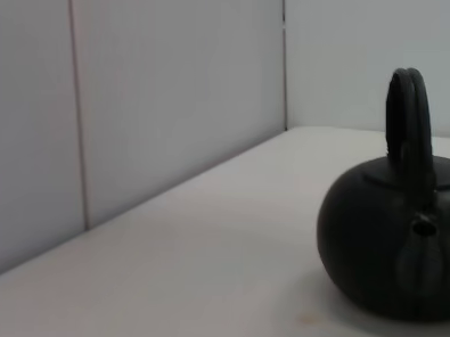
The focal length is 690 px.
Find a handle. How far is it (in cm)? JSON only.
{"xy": [406, 106], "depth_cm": 41.1}
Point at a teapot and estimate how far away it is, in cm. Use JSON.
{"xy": [419, 230], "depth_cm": 41.3}
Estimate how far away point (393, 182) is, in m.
0.432
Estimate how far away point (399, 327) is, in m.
0.436
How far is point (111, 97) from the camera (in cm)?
63.5
